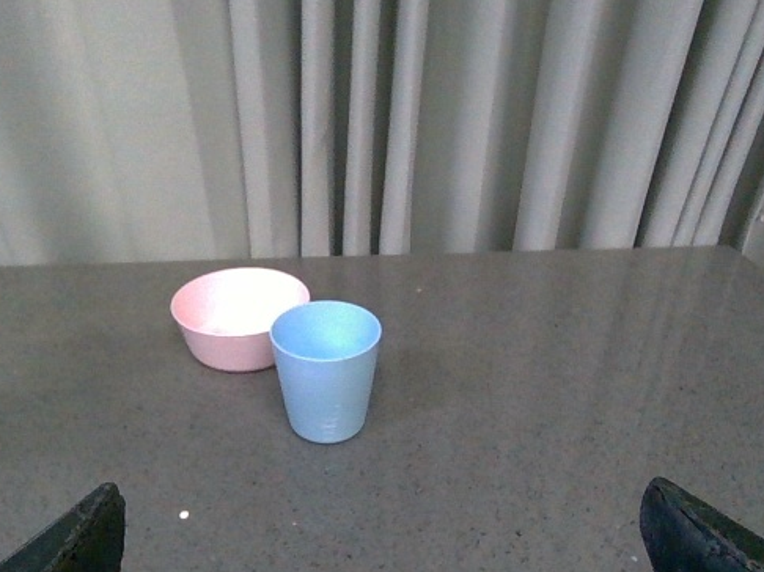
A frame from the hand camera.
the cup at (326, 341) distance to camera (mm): 468
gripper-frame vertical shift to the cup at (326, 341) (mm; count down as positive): 154
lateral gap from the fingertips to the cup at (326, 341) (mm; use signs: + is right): -11
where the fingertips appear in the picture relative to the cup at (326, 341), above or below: below
